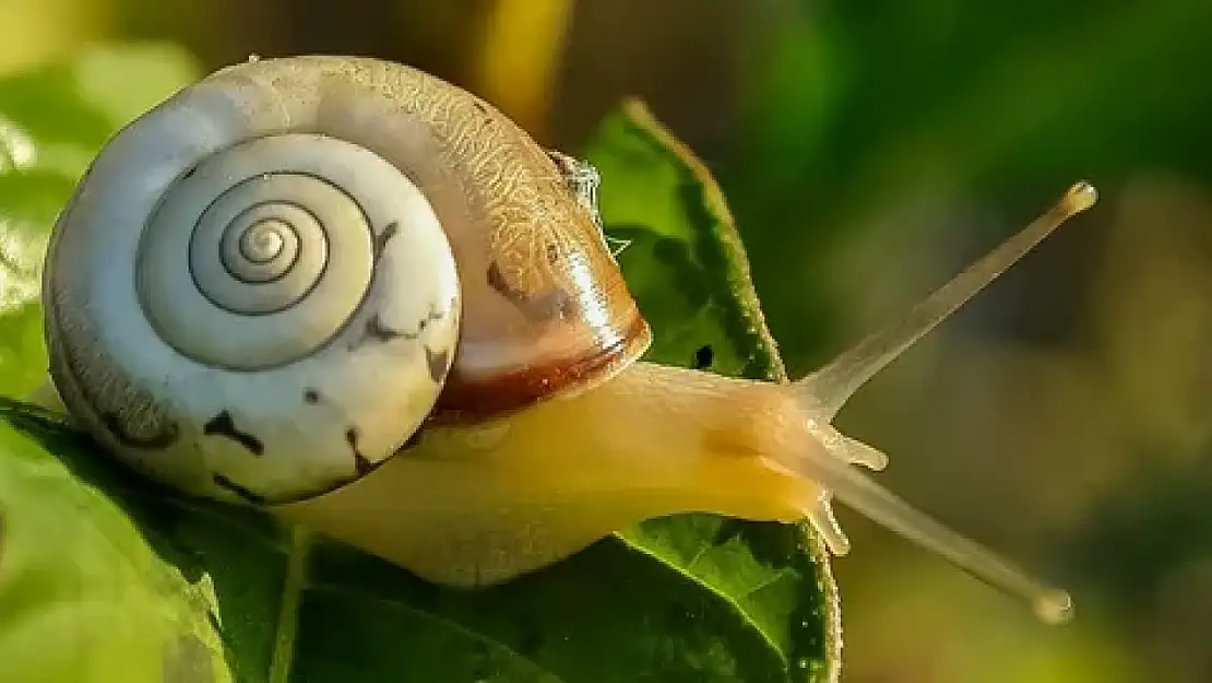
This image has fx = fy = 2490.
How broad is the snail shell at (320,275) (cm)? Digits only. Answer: 1.4
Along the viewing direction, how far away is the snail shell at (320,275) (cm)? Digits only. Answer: 6.2
